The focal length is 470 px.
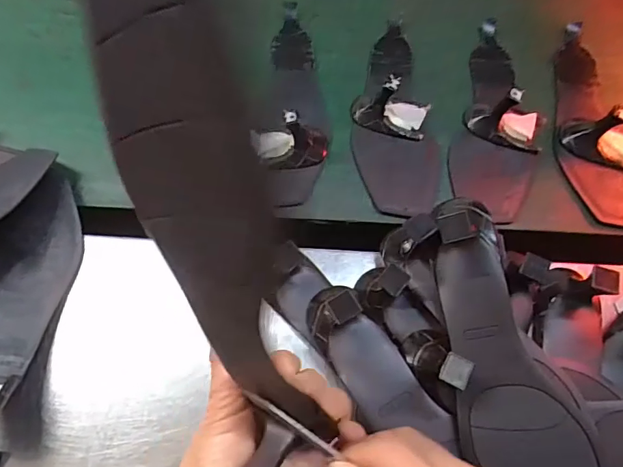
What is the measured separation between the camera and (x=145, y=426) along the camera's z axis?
1.176 feet

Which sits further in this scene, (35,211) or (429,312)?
(35,211)

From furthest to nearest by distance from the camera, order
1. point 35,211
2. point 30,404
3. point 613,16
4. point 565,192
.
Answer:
point 613,16
point 565,192
point 35,211
point 30,404

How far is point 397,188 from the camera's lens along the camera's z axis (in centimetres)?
47.6

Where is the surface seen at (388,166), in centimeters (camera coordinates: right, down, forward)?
(7.9, -6.9, 48.7)

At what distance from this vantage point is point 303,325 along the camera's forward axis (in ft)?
1.267

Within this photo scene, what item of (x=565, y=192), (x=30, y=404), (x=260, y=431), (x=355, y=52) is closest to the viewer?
(x=260, y=431)

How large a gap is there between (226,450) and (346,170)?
30.4 cm

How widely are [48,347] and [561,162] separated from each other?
512 millimetres

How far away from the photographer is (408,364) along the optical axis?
1.177 ft

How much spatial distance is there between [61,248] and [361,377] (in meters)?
0.277

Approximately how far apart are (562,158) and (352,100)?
0.229m

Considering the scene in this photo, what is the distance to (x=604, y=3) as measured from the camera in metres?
0.662

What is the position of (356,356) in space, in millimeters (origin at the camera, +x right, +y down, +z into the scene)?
(35, 93, 361)

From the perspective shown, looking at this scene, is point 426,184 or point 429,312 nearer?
point 429,312

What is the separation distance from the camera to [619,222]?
459mm

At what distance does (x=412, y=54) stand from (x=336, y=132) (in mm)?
148

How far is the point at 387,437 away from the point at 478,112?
14.78 inches

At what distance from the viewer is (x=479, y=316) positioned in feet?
1.144

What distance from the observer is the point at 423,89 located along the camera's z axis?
1.724 ft

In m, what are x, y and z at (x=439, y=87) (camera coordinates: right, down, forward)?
(0.142, -0.163, 0.527)

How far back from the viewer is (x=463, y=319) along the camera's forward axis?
1.149 ft

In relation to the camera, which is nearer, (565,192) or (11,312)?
(11,312)
